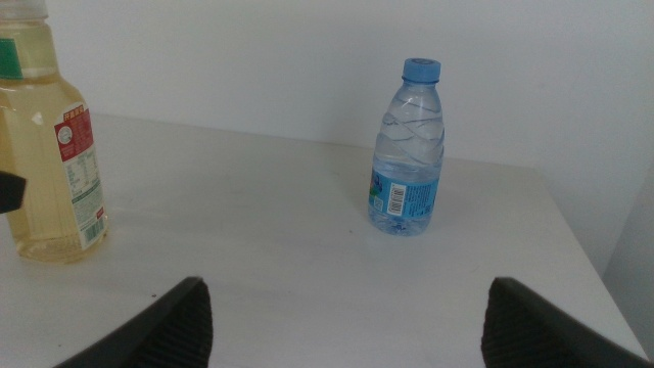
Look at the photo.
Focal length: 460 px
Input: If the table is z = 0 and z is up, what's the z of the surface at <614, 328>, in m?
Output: 0.000 metres
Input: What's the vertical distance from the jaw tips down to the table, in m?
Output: 0.165 metres
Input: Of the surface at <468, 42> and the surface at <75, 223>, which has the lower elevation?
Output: the surface at <75, 223>
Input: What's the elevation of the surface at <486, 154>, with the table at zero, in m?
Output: 0.018 metres
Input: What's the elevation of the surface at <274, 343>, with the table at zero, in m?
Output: 0.000 metres
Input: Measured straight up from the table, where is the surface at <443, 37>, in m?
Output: 0.167 metres
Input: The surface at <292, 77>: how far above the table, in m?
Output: 0.095 metres
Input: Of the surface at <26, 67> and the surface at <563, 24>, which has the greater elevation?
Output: the surface at <563, 24>
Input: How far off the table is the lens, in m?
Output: 0.247 metres
